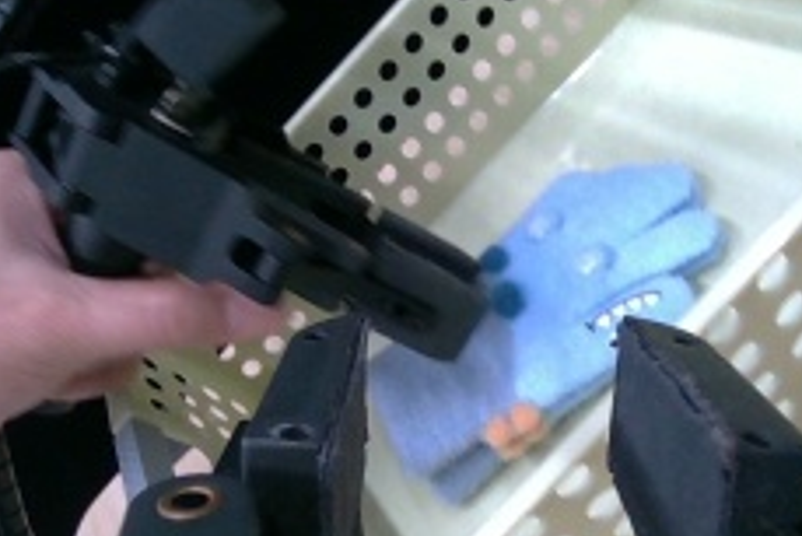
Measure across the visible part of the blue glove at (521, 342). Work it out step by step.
Real size ≈ 13.8 cm
Opposite edges: (403, 461), (693, 171)
Apparent size = √((693 - 403)² + (461 - 171)²) = 410 px
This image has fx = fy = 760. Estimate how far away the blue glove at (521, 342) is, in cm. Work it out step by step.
Depth = focal length · real size / apparent size = 760 · 13.8 / 410 = 25.6 cm
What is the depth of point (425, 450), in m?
0.25
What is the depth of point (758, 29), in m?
0.29
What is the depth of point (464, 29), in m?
0.31
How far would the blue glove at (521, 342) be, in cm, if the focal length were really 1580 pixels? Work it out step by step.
Depth = focal length · real size / apparent size = 1580 · 13.8 / 410 = 53.2 cm
